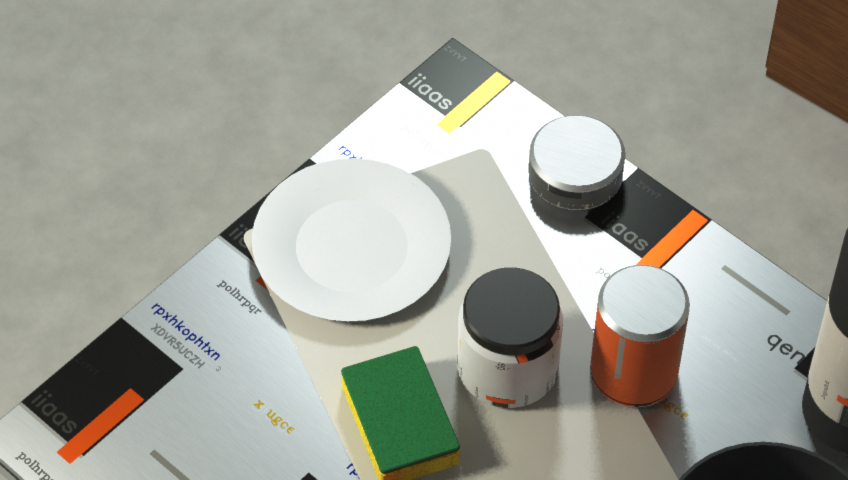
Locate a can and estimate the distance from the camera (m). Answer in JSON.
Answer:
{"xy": [639, 335], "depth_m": 1.849}

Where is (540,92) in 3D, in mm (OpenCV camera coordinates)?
(164, -208, 3275)

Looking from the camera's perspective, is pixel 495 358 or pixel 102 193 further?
pixel 102 193

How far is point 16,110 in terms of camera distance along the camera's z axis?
3.255 m

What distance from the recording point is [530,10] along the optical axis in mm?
3361

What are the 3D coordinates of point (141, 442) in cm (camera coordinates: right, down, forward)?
(-23.3, 16.7, 191.8)

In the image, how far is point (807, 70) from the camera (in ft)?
10.567

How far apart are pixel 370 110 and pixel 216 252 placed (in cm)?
20.5

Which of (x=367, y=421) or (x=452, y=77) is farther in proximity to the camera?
(x=452, y=77)

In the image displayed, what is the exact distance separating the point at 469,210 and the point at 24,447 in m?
0.440

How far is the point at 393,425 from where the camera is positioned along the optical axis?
6.210 feet

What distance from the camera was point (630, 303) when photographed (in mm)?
1865

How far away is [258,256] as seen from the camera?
2005mm

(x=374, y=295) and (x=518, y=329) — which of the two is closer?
(x=518, y=329)

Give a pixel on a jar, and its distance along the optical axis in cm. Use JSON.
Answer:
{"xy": [509, 337], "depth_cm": 186.4}

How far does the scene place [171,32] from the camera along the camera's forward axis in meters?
3.337

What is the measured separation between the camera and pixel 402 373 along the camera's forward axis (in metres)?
1.921

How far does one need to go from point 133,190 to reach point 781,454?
153.6 centimetres

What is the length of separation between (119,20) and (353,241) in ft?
4.624
